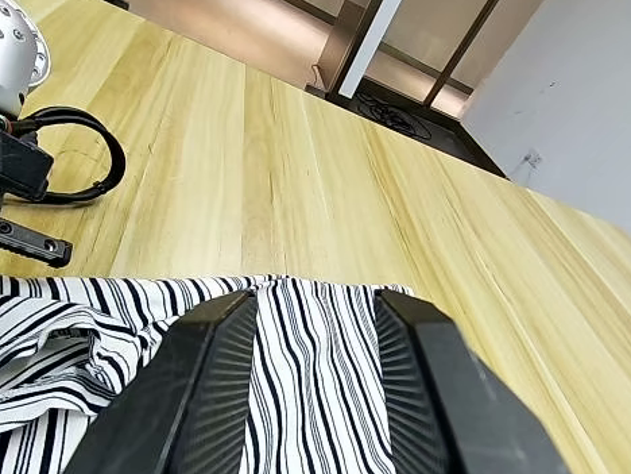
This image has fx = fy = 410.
Could you tell me how far apart the point at column 243, row 322 and the point at column 619, row 324 really are? Measure in meters. Digits only.
0.603
which is deeper the point at column 109, row 66 or the point at column 243, row 322
point at column 109, row 66
Of the point at column 205, row 50 and the point at column 299, row 251, which lies nearer to the camera?
point at column 299, row 251
What distance is the point at column 233, row 380 from the camera at? Measure in meters. Digits only.
0.076
